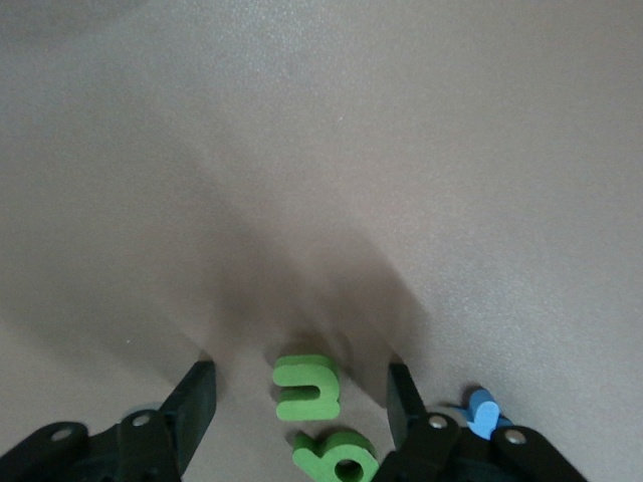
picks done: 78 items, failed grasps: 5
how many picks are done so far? 78 items
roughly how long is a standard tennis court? About 23.8 m (78 ft)
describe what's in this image Two black gripper fingers reach in from the bottom over a plain greyish surface, with two green character-shaped pieces between them and a blue piece partly hidden by the right finger.
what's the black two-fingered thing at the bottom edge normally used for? Gripping and picking up objects
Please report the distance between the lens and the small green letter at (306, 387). 15.2 cm
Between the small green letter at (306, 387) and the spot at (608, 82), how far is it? 15.1 cm
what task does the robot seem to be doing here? It looks like the gripper is lining up to pick up small foam-like characters from a flat surface.
